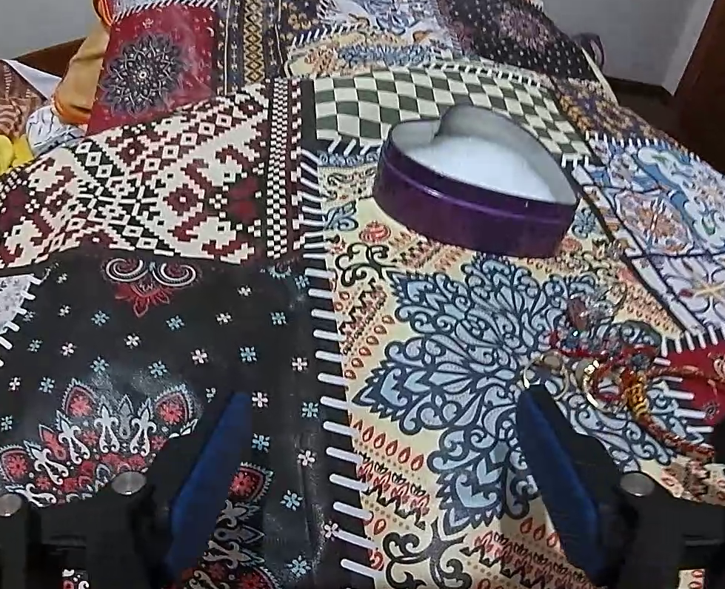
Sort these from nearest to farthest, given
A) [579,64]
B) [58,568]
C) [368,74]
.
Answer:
1. [58,568]
2. [368,74]
3. [579,64]

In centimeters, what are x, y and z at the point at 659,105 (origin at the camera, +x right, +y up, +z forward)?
(141.8, 89.8, 170.2)

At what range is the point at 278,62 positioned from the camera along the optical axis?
1.628ft

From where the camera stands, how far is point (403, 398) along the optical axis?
15.3cm

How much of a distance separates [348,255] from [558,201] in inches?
4.19

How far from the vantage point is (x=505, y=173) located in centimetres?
22.7

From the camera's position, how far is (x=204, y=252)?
20.8 centimetres

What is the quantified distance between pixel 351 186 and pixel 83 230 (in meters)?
0.144

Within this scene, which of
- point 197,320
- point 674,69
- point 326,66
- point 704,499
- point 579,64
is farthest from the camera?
point 674,69

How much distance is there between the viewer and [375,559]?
12.2cm

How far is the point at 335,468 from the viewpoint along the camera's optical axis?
14.6 centimetres

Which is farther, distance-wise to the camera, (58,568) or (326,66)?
(326,66)

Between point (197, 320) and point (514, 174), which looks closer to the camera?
point (197, 320)

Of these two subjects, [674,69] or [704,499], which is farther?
[674,69]

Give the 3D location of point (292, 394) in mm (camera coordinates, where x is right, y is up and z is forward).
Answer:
(-26, -37, 165)

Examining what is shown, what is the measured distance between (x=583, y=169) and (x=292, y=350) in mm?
234

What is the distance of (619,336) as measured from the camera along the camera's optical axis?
17.8 cm

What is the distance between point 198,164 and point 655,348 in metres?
0.254

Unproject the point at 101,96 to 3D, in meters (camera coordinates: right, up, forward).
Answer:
(-0.324, 0.238, 0.453)

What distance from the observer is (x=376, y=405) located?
155 mm

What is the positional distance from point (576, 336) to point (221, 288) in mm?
153

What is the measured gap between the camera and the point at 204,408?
149 mm

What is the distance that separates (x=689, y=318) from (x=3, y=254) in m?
0.364
